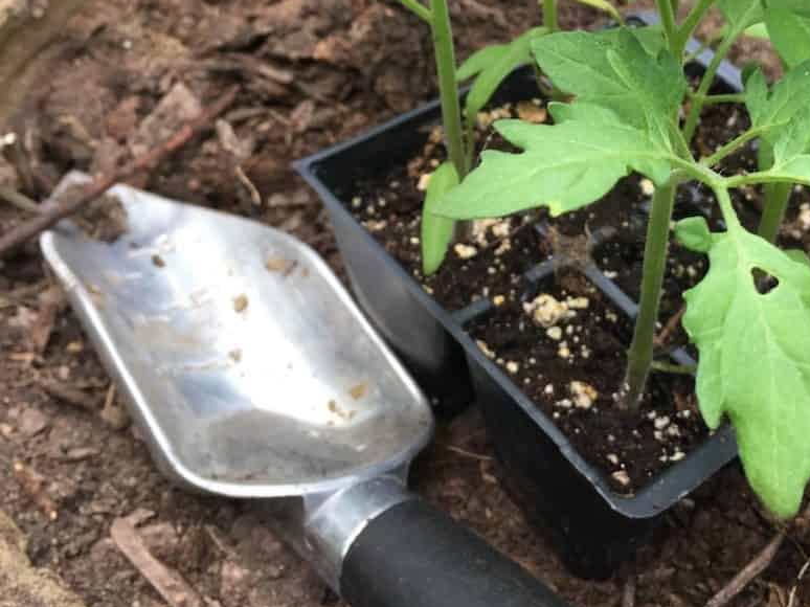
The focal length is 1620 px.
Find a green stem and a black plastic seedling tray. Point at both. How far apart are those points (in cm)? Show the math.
Green stem: pixel (437, 24), depth: about 42.7 cm
Black plastic seedling tray: pixel (501, 402), depth: about 42.0 cm
Offset across the image: about 10.0 cm
Depth offset = 42.7 - 42.0 = 0.7 cm
Distance = sqrt(offset across the image^2 + depth offset^2) = sqrt(10.0^2 + 0.7^2) = 10.0 cm
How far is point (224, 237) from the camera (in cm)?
50.3
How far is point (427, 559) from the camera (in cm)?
40.0
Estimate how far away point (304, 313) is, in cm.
48.8
